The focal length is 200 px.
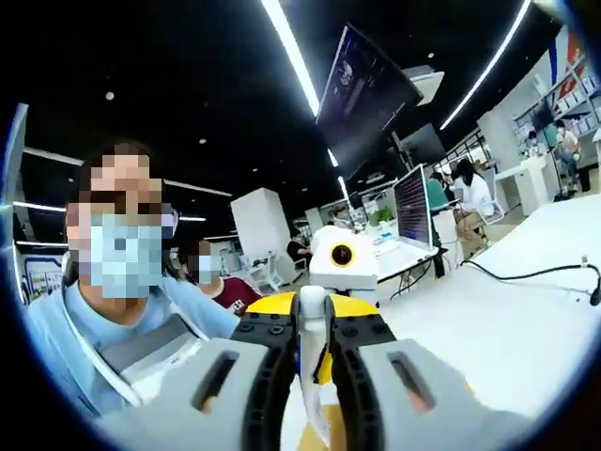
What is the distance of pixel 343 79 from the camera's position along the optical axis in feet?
2.03

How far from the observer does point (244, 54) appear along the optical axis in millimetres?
1668

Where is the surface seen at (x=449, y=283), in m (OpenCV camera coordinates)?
(0.422, 0.221, 0.463)

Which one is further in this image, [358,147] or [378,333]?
[358,147]

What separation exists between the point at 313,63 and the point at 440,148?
6.012ft

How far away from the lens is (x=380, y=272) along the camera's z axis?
54.1cm

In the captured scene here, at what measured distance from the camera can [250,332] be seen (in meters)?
0.07

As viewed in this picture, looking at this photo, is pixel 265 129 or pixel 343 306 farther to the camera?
pixel 265 129

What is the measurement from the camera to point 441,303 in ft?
1.26

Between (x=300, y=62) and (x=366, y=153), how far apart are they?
5.632 ft

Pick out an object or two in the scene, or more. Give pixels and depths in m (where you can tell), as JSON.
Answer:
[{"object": "table", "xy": [506, 329]}, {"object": "cable", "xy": [534, 272]}, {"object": "laptop", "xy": [413, 203], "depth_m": 0.604}, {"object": "white cap", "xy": [311, 306], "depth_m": 0.109}]

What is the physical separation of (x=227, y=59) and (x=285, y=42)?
75.6cm

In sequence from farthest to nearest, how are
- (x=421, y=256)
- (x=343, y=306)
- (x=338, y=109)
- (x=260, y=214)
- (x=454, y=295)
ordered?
1. (x=260, y=214)
2. (x=338, y=109)
3. (x=421, y=256)
4. (x=454, y=295)
5. (x=343, y=306)

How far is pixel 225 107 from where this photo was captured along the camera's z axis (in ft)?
7.95

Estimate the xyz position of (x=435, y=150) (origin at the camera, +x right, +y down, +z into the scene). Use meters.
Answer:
(1.302, -0.616, 1.702)

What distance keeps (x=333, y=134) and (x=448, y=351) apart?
3.042 feet

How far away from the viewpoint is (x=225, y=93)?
2.17 metres

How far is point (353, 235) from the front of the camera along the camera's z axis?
0.21 meters
